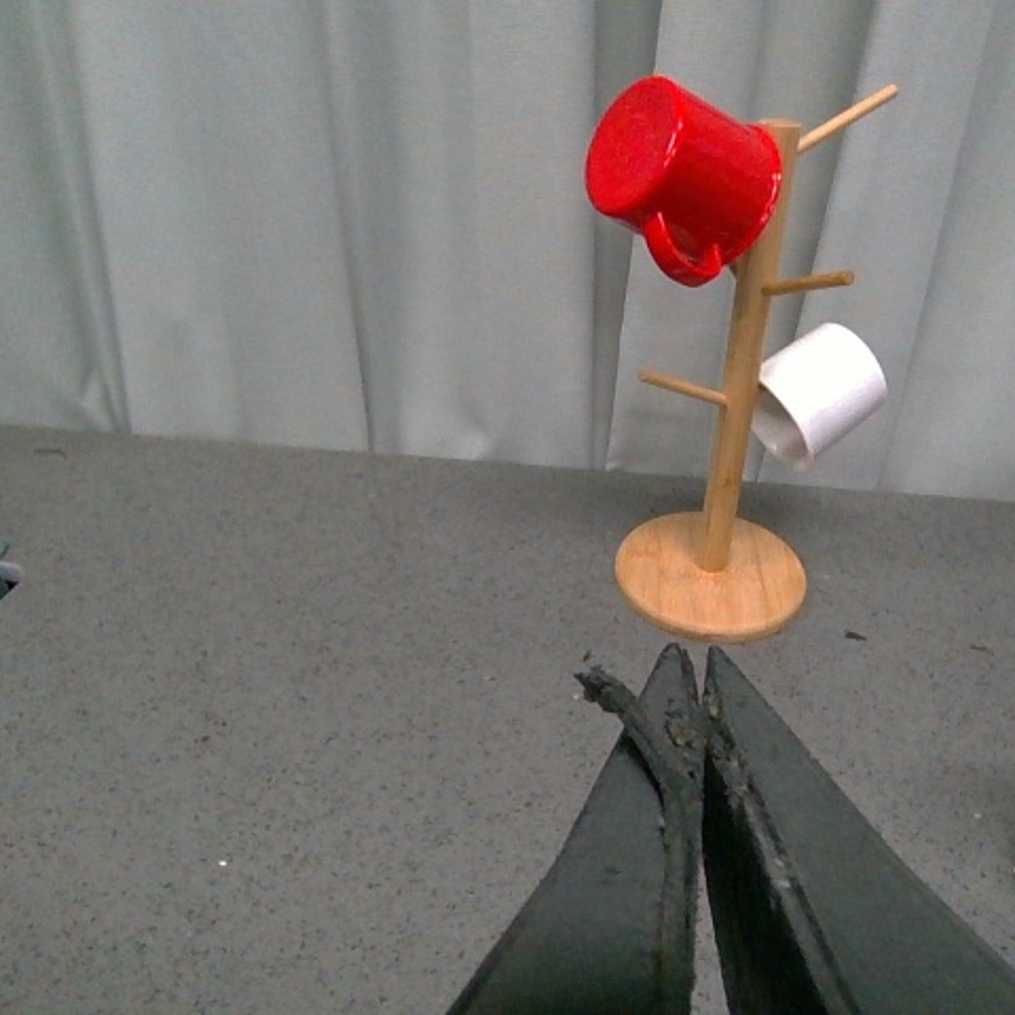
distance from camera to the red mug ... 37.7 cm.
